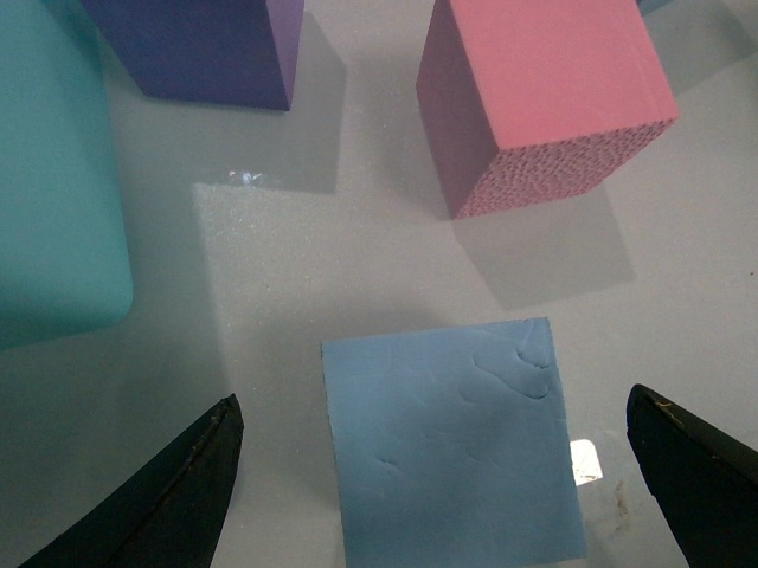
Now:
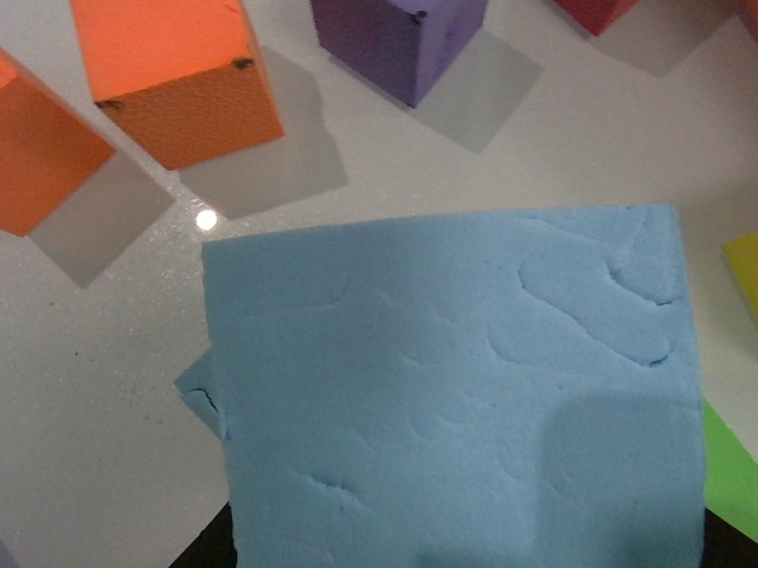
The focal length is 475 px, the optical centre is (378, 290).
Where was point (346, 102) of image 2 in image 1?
out of view
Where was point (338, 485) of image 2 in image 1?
moved
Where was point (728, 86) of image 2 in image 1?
out of view
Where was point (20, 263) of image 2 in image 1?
out of view
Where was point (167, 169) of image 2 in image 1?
out of view
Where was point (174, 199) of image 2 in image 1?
out of view
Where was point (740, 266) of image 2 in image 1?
out of view
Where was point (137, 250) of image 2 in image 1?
out of view
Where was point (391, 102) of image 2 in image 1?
out of view
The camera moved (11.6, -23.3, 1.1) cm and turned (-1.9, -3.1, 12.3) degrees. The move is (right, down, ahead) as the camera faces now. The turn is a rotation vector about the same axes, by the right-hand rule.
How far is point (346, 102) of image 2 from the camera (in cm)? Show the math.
Match in image 1: out of view, so can't triangulate
Depth ≈ 23.3 cm
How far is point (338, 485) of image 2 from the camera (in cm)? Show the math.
Match in image 1: it moved, so can't triangulate
Depth ≈ 5.7 cm
